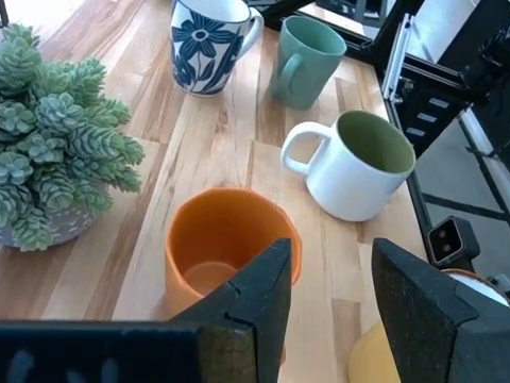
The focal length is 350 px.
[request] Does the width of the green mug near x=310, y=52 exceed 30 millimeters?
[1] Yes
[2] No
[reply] 1
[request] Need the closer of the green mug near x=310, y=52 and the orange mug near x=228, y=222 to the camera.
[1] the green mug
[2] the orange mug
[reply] 2
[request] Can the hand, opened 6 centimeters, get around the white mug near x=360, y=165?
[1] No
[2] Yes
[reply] 1
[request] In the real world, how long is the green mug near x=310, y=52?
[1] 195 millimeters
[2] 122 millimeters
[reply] 2
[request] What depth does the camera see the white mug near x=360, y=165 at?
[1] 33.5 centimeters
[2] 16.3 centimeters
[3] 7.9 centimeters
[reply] 1
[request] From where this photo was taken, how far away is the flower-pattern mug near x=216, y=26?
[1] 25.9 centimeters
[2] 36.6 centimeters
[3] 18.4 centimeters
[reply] 2
